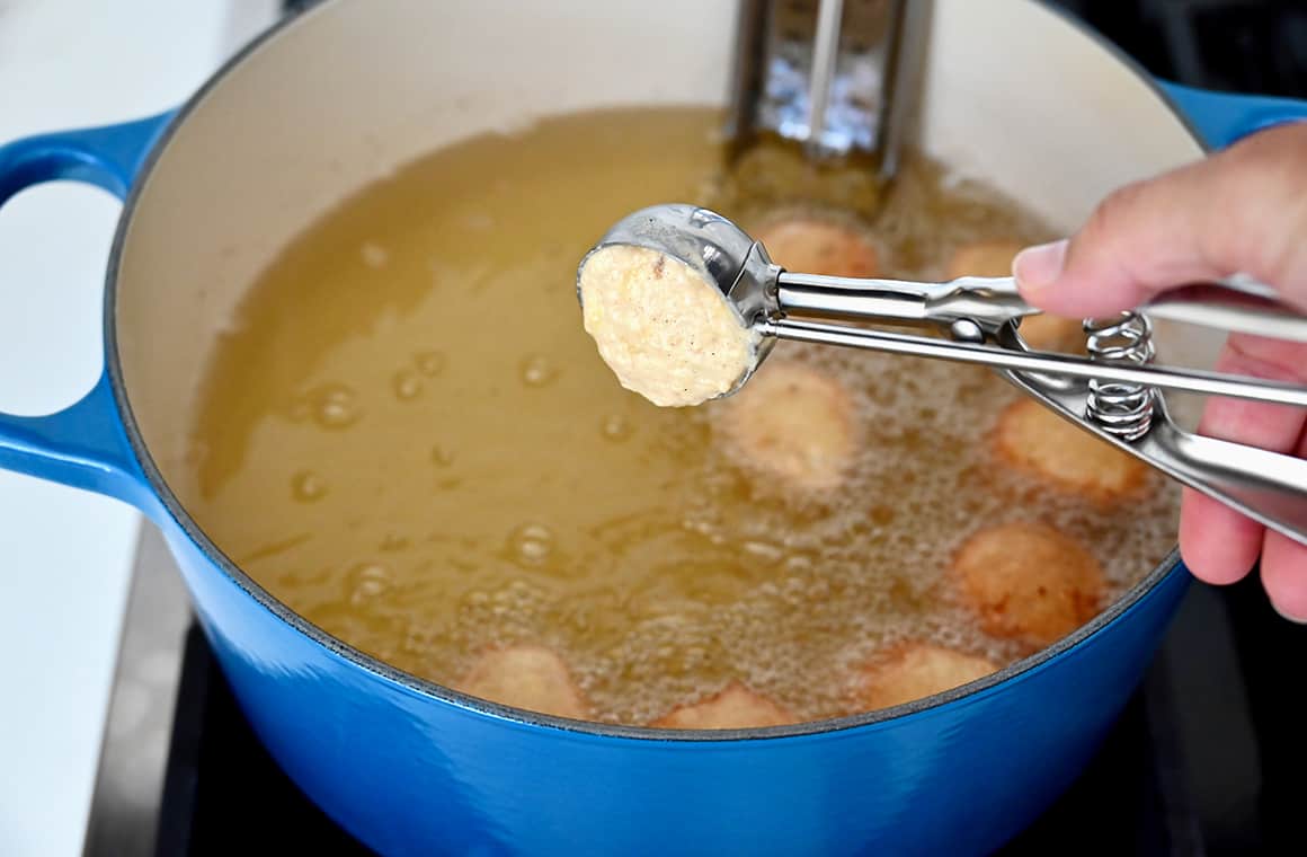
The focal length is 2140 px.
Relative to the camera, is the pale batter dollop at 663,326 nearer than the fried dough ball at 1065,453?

Yes

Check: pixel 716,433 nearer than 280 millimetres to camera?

No

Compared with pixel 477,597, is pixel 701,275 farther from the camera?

No

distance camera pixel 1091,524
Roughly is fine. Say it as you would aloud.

Five hundred twenty-two millimetres

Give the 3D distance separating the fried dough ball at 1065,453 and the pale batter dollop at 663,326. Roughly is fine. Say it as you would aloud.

One hundred thirty-three millimetres

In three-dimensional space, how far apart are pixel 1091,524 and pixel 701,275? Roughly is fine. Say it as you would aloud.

One hundred forty-three millimetres

